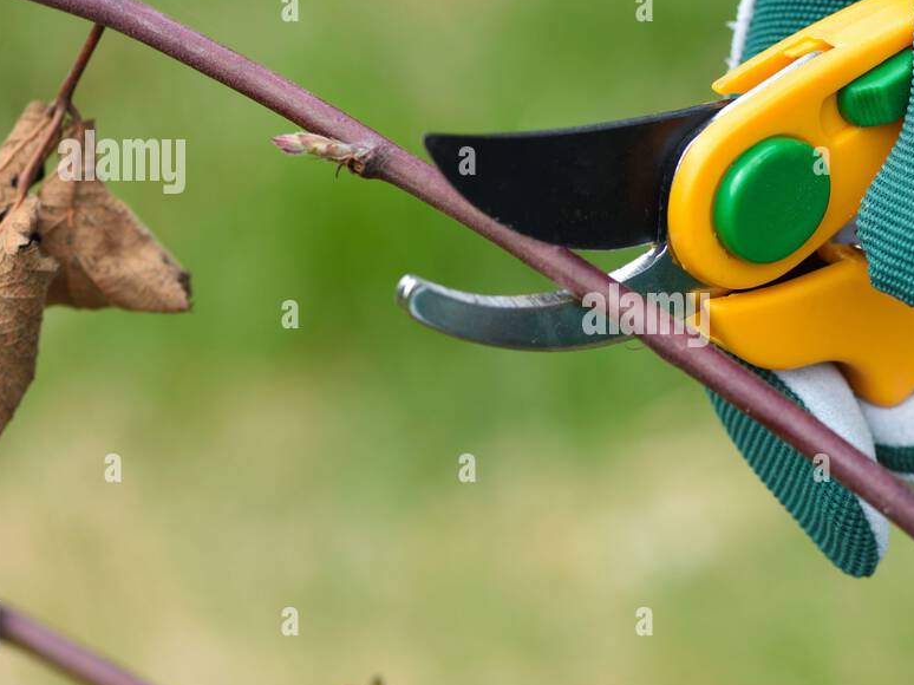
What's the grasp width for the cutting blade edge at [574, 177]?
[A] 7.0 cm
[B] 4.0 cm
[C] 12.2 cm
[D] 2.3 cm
D

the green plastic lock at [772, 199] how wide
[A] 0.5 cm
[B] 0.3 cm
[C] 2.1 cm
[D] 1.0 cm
C

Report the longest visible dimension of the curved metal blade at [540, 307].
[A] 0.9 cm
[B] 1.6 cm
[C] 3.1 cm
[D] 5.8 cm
D

